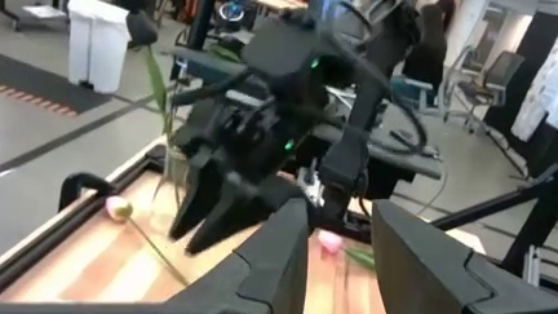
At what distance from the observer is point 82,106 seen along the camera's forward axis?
9.454ft

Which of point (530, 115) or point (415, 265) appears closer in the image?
point (415, 265)

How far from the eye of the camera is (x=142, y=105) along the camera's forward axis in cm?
318.9

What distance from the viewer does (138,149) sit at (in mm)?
2602

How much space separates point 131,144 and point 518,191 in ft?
7.634

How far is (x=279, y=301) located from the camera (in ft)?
0.207

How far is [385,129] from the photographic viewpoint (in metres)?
1.258

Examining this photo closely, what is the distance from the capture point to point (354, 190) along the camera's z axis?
77.1cm

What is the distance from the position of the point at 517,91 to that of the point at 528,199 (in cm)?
500.1

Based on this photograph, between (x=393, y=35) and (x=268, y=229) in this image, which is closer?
(x=268, y=229)

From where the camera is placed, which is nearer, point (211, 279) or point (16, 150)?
point (211, 279)

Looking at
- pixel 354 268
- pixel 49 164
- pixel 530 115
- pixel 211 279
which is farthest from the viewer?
pixel 530 115

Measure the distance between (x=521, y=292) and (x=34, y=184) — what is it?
7.582ft

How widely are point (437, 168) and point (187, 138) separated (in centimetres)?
84.9

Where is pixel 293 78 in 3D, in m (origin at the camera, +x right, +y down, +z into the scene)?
(0.013, -0.067, 0.356)

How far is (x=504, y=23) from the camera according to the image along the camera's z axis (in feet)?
16.325

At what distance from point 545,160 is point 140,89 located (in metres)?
3.764

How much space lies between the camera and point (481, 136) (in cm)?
528.8

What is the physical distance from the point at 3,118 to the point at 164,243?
233.9 cm

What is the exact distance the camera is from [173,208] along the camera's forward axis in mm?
730

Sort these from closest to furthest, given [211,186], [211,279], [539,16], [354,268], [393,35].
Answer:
[211,279] < [211,186] < [393,35] < [354,268] < [539,16]

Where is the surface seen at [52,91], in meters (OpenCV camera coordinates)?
(-1.574, -0.460, 2.977)

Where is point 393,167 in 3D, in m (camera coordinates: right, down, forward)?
(0.300, 0.027, 1.083)
